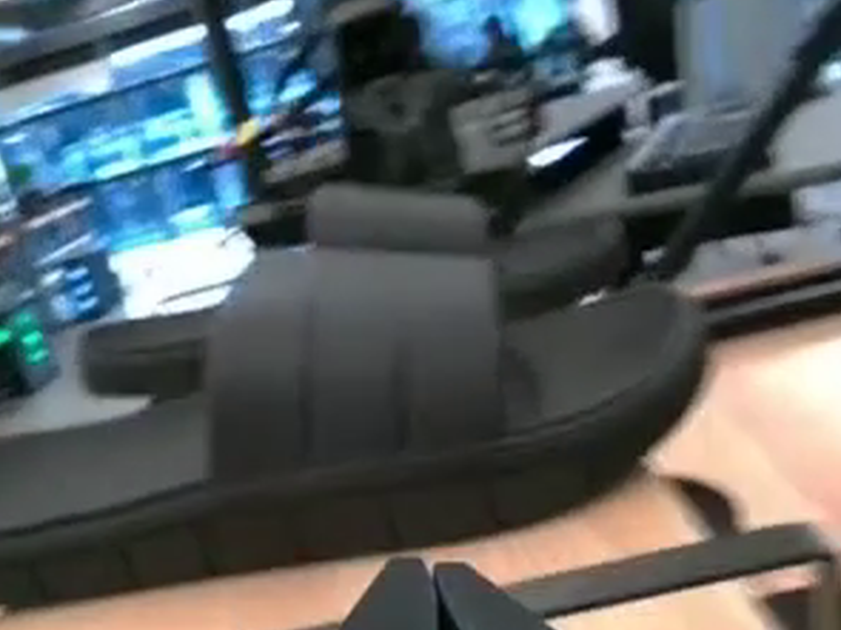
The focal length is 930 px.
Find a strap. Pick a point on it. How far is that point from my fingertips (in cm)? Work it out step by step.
Where the fingertips would meet: pixel (432, 592), depth ≈ 11.0 cm
Strap: pixel (354, 352), depth ≈ 23.4 cm
Forward = object depth - fingertip depth = 23.4 - 11.0 = 12.4 cm
Right of the fingertips ≈ -0.8 cm
Down from the fingertips ≈ -3.9 cm
Total distance = √(forward² + right² + down²) = √(12.4² + (-0.8)² + (-3.9)²) = 13.0 cm
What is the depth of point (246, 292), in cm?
25.3
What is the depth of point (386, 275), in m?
0.260
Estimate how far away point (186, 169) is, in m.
4.681
